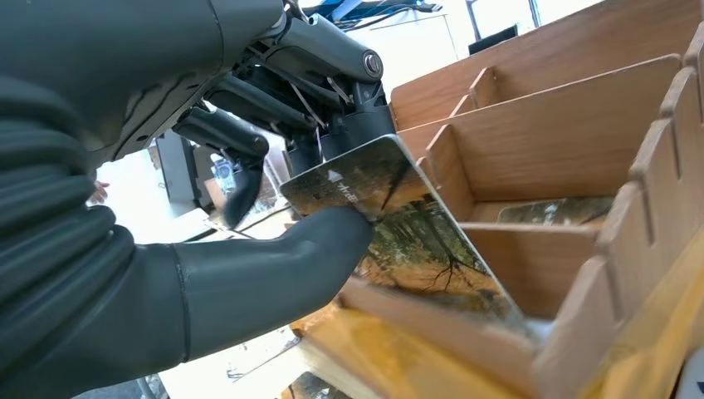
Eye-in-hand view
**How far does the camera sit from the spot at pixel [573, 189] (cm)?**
17.0 cm

